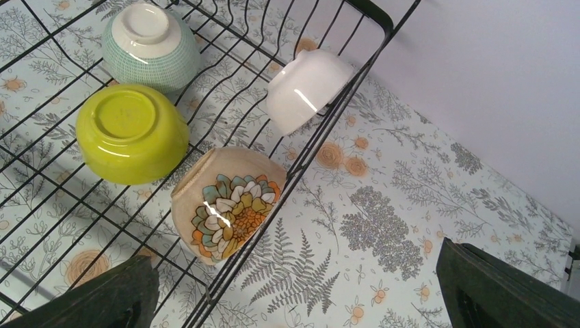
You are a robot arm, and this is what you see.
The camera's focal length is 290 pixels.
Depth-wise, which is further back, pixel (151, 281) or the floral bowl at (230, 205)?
The floral bowl at (230, 205)

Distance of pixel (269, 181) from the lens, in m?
About 0.243 metres

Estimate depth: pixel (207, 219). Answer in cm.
About 22.6 centimetres

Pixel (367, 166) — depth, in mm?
About 411 millimetres

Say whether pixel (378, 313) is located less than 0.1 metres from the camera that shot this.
No

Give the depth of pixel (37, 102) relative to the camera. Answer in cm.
About 34.4 centimetres

